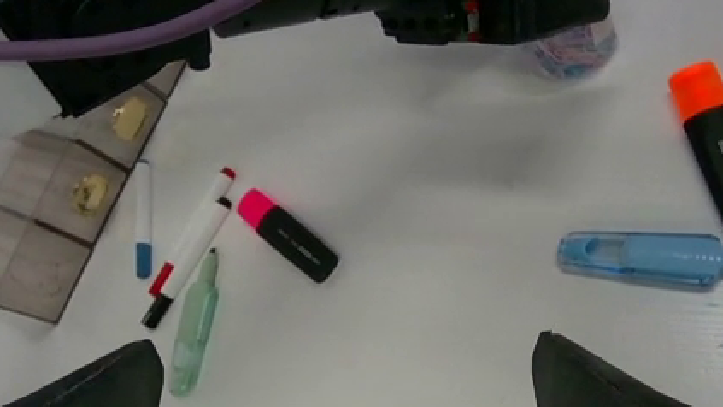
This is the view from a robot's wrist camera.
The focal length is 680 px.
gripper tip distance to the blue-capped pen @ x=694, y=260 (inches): 10
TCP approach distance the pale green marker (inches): 9
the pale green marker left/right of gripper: left
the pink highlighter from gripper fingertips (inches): 14
